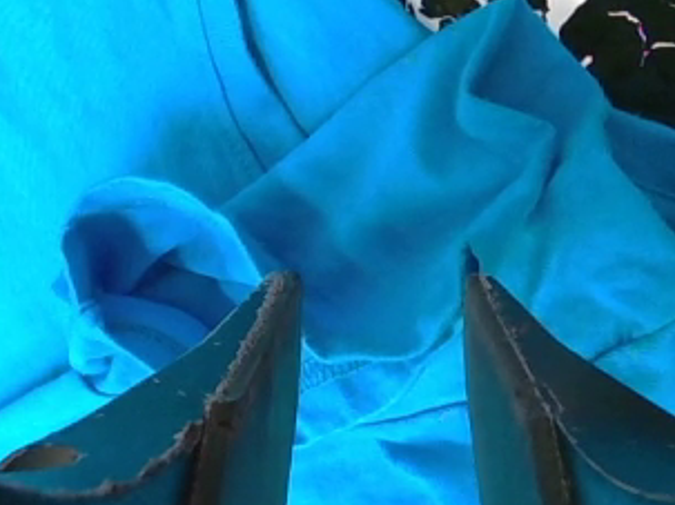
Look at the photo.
The estimated depth of the spot at pixel (664, 163) from the camera is 18.0 cm.
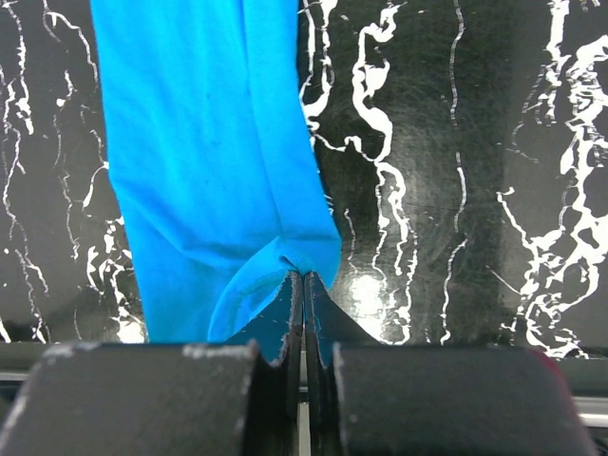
The estimated depth of the spot at pixel (482, 217) from the camera is 25.5 cm.
